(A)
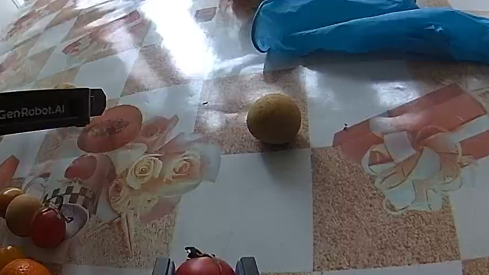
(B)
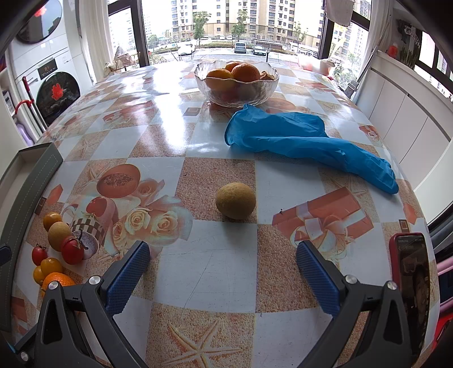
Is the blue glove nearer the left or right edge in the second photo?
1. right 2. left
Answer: 1.
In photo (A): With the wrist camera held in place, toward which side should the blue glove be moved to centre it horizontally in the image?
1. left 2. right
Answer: 1.
